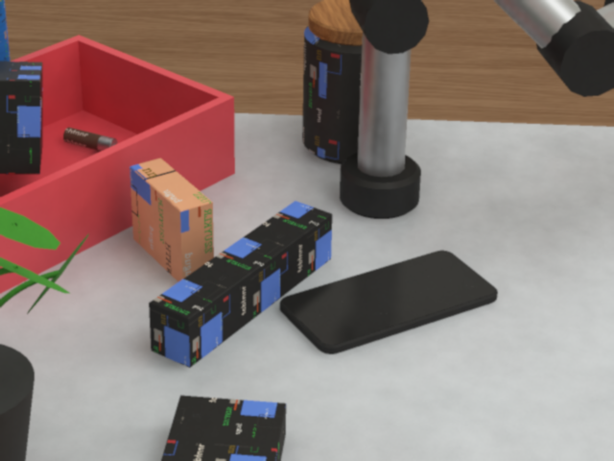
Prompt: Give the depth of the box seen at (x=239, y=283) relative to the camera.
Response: In camera coordinates, the box seen at (x=239, y=283) has a depth of 106.5 cm.

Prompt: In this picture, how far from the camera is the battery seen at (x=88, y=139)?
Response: The battery seen at (x=88, y=139) sits 131.9 cm from the camera.

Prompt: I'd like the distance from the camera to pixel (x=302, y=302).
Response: The distance between the lens and pixel (x=302, y=302) is 110.6 cm.

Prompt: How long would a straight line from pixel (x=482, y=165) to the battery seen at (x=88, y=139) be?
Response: The estimated distance from the battery seen at (x=88, y=139) to pixel (x=482, y=165) is 35.7 cm.

